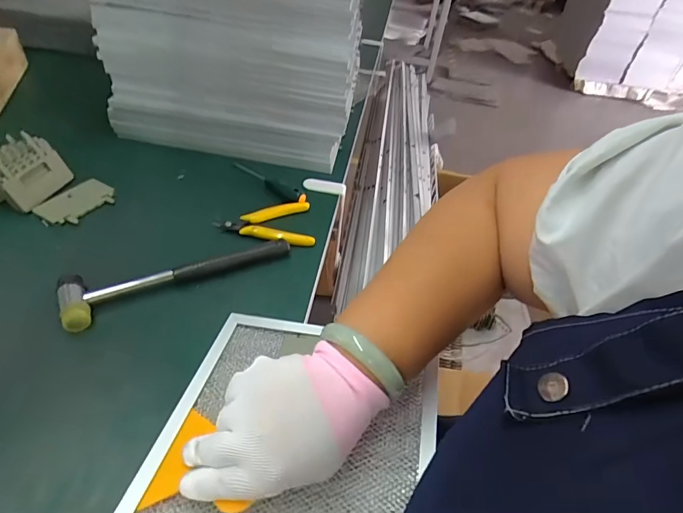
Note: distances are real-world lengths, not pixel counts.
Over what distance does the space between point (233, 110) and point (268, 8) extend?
138 mm

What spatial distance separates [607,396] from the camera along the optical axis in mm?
182

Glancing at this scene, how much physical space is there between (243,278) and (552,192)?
13.03 inches

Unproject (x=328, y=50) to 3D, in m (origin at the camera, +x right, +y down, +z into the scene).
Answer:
(-0.017, -0.258, 0.529)

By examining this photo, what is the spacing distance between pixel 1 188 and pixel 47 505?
0.371 metres

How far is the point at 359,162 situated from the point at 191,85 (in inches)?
18.65

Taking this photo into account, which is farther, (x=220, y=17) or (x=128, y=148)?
(x=128, y=148)

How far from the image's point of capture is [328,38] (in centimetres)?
52.1

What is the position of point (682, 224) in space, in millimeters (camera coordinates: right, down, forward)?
(161, -15, 200)

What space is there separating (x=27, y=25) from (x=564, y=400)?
1198 millimetres

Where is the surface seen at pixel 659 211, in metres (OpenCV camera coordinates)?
(0.157, -0.022, 0.208)

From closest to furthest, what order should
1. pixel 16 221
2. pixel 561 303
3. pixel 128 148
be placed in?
pixel 561 303 < pixel 16 221 < pixel 128 148

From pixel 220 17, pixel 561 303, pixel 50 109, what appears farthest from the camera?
pixel 50 109

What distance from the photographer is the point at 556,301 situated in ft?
0.856

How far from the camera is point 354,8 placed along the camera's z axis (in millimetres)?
504

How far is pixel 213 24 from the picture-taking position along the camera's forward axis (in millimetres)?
540

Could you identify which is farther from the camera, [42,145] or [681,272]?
[42,145]

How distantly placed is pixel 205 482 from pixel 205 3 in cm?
54.9

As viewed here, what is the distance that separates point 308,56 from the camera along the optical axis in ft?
1.760

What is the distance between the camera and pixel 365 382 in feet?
0.934

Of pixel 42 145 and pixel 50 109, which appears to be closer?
pixel 42 145

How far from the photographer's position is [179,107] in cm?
60.5

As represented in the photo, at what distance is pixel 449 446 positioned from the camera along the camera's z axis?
0.812ft
